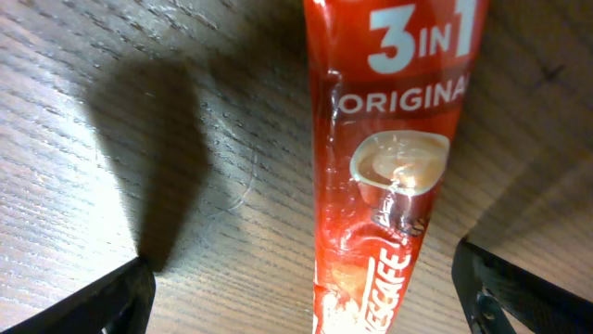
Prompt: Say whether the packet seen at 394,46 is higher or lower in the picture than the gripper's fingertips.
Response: Higher

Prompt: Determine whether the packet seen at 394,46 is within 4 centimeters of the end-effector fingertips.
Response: No

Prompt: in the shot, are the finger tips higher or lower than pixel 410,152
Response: Lower

